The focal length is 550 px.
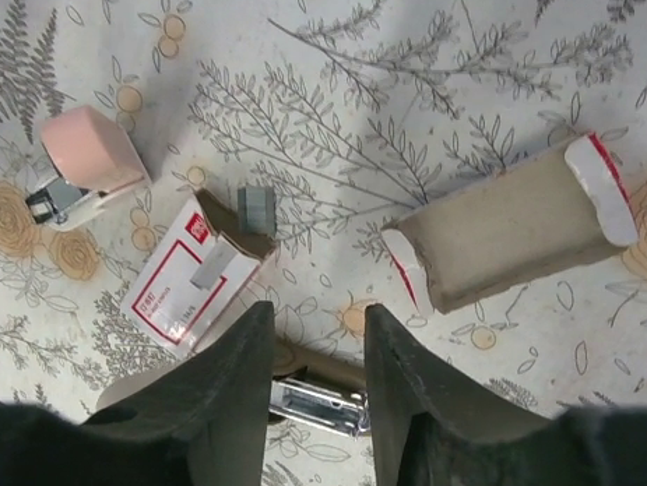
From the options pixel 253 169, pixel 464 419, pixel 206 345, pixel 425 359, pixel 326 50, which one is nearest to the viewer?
pixel 464 419

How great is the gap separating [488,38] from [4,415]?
0.593 feet

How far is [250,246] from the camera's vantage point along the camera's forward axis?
21.4 centimetres

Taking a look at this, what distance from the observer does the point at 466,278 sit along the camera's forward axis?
0.200 metres

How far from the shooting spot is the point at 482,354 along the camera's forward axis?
0.685ft

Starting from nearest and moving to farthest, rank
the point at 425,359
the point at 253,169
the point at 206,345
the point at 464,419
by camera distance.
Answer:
the point at 464,419
the point at 425,359
the point at 253,169
the point at 206,345

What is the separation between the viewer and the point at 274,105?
0.209 meters

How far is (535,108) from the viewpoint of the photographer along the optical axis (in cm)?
18.0

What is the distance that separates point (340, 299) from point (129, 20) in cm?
14.1

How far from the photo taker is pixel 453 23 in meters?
0.181

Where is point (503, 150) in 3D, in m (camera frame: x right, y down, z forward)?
(0.062, -0.032, 0.187)

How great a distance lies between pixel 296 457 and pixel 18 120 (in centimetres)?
20.2

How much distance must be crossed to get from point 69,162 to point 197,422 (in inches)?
4.75

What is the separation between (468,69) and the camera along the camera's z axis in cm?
18.4

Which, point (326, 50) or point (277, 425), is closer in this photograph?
point (326, 50)

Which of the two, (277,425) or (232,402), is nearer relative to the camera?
(232,402)

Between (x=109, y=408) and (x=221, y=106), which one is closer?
(x=109, y=408)

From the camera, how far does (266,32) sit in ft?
0.664

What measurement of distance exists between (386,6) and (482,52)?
0.119 ft

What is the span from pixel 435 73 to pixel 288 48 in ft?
0.179

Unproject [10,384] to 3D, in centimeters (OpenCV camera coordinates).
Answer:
(-17.5, 8.0, 30.2)

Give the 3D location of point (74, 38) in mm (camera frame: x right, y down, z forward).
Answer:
(-105, -86, 229)

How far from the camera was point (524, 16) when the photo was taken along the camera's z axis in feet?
0.571
